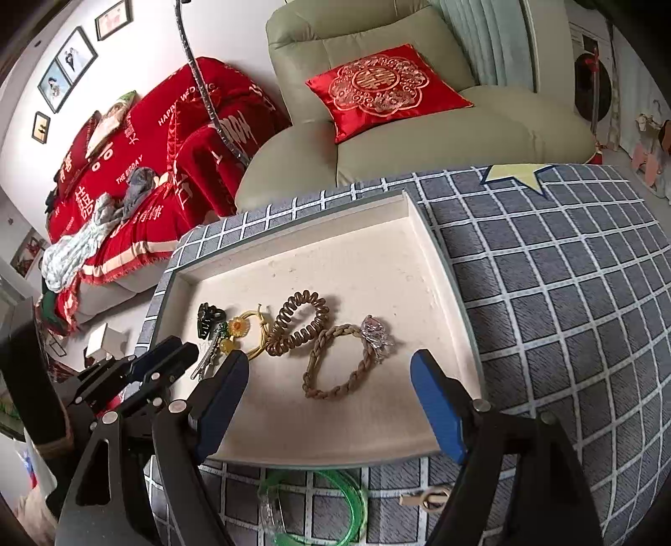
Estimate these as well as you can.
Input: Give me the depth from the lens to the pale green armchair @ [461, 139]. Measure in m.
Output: 0.439 meters
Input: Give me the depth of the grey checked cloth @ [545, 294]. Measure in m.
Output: 0.153 meters
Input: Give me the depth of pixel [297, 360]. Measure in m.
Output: 0.197 meters
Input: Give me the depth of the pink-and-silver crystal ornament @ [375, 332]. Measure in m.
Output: 0.182 meters
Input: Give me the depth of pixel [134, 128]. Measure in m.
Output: 0.966 meters
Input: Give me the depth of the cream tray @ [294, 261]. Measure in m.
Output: 0.262 meters
